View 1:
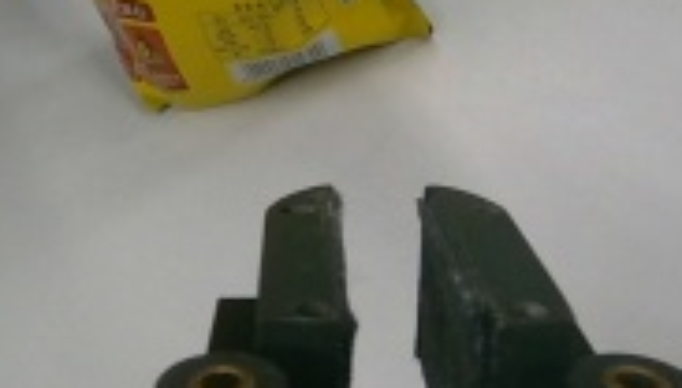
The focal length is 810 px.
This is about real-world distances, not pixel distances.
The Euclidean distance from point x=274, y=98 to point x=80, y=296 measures 8.6 centimetres.
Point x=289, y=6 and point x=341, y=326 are 15.6 centimetres apart.
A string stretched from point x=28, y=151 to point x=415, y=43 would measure 13.9 centimetres.
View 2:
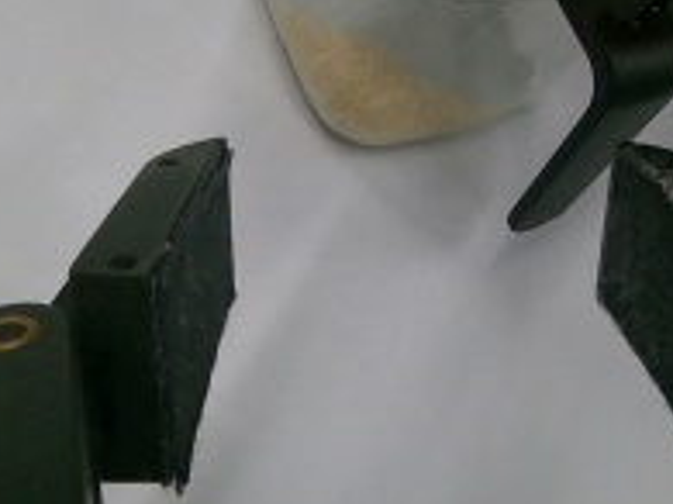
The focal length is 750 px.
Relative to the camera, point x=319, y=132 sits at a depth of 19.4 centimetres.
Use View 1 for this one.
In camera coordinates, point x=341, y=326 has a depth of 7.7 centimetres.
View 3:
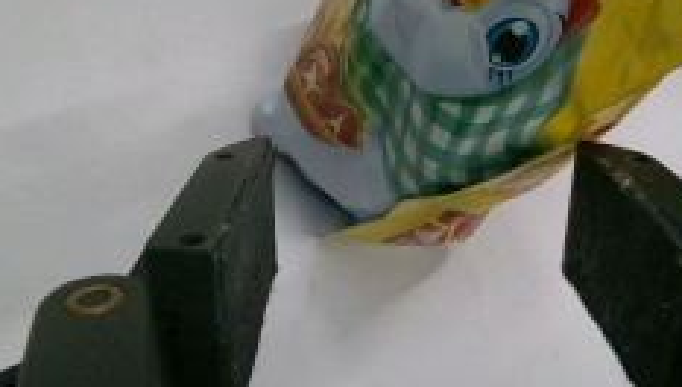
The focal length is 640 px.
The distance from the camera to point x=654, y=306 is 8.0 centimetres.
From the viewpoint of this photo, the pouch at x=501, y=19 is 11.6 centimetres away.
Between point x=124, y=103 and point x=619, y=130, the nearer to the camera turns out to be point x=124, y=103.
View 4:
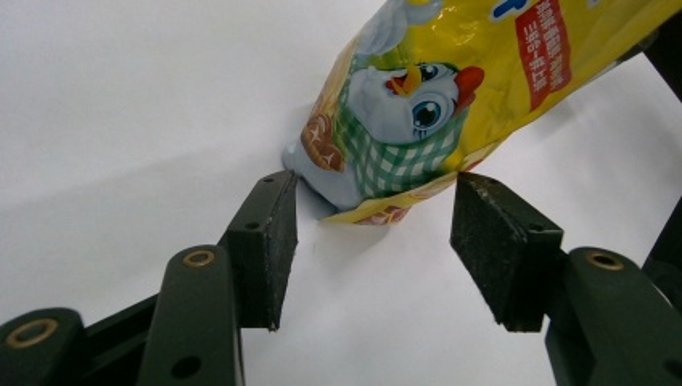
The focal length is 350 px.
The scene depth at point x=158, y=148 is 15.4 centimetres.
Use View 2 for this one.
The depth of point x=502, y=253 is 19.6 centimetres.
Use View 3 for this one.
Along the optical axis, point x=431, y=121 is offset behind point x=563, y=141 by 3.0 centimetres.
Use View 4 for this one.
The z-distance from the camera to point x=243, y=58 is 19.2 centimetres.
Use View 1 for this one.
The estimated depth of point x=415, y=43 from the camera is 25.5 centimetres.
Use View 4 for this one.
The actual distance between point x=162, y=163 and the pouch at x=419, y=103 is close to 11.2 centimetres.
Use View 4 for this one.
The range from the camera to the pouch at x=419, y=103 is 11.9 centimetres.
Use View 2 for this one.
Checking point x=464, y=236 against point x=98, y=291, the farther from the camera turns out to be point x=464, y=236.
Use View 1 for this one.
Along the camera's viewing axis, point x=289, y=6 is 21.9 centimetres out.
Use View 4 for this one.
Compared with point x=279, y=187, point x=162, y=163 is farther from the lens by 5.7 centimetres.
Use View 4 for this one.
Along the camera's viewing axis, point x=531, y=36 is 9.5 centimetres out.
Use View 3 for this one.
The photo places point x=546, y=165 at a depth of 10.0 centimetres.
